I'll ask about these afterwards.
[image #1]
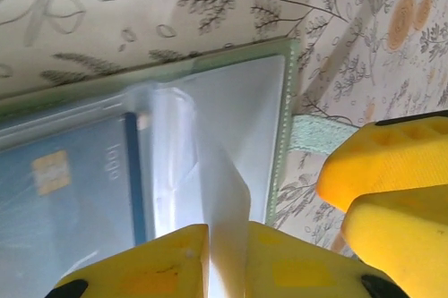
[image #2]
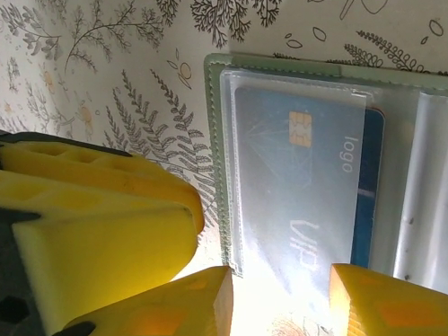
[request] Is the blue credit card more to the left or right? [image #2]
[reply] Right
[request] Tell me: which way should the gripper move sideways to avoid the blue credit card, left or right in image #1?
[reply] Right
